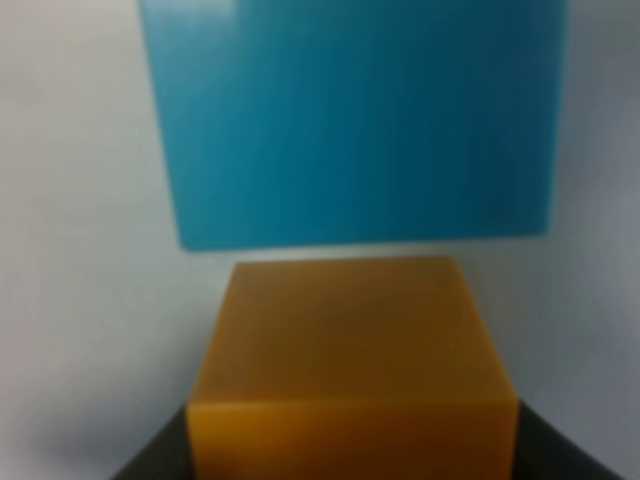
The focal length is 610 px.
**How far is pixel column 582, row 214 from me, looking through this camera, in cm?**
13.4 centimetres

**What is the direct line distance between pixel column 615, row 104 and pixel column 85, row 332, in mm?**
126 millimetres

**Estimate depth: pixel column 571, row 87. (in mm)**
125 millimetres

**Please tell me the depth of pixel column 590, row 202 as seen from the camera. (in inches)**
5.2 inches

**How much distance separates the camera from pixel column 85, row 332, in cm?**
14.3 centimetres

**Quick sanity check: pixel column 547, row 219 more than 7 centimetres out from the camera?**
yes

